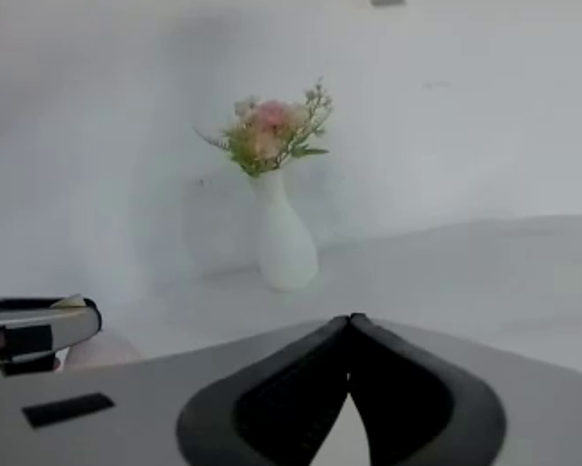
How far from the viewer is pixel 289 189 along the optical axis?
0.58m

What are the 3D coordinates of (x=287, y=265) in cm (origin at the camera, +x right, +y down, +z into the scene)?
(-0.6, 5.2, 43.8)

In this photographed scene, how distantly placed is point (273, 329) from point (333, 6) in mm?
642

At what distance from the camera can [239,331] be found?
1.260 ft

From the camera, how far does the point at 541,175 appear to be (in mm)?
510

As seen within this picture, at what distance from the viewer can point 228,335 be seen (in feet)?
1.25

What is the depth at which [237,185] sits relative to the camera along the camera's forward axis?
1.929ft

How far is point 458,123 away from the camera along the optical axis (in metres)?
0.50

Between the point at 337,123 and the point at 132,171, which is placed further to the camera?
the point at 132,171

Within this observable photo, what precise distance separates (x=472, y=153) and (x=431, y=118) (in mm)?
137

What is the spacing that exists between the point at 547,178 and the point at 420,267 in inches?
21.05

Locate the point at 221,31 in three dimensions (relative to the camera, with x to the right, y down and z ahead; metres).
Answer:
(-0.176, -0.433, 0.500)

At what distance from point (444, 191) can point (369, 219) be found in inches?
7.53

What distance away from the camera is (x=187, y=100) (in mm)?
549

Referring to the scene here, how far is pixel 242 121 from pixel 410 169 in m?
0.38

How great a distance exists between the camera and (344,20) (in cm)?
46.8

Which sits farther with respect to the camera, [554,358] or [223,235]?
[223,235]

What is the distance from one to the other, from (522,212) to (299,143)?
2.027 feet

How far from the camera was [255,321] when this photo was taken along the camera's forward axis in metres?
0.40

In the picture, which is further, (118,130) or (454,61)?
(118,130)

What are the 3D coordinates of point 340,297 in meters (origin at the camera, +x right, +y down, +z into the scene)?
(0.070, 0.096, 0.389)
